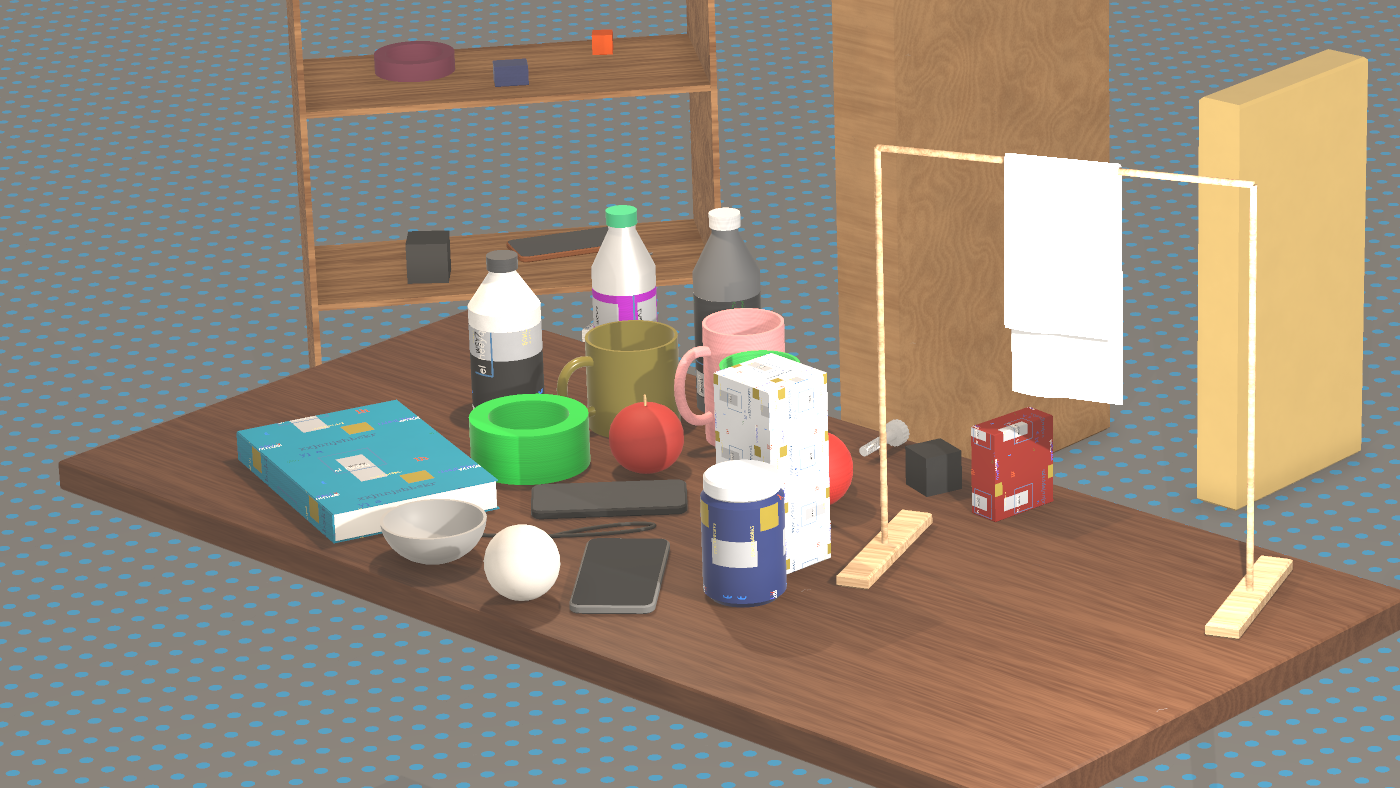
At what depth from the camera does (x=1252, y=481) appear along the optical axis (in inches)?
165.14

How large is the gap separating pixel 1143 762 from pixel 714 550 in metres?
0.456

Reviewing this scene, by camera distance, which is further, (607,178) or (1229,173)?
(607,178)

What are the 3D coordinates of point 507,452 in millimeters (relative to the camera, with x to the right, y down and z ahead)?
(-178, 54, 4538)

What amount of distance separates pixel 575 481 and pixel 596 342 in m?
0.186

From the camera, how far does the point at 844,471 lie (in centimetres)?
444.4

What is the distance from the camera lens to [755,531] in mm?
4233

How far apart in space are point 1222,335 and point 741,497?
2.077 meters

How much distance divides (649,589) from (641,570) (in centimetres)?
4.4

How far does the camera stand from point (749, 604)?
4257mm

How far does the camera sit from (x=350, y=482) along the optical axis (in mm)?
4489

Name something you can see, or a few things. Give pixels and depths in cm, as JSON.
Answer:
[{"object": "phone", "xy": [620, 576], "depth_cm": 431.5}, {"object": "bottle", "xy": [504, 333], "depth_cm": 464.8}]

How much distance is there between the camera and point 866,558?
4326mm

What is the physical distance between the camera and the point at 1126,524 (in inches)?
173.71

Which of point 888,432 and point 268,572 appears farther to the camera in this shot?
point 268,572

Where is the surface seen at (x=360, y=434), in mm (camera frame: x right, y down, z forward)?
(-318, 38, 4602)

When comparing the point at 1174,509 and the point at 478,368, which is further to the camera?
the point at 1174,509

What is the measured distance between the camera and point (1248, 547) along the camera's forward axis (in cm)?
421.6
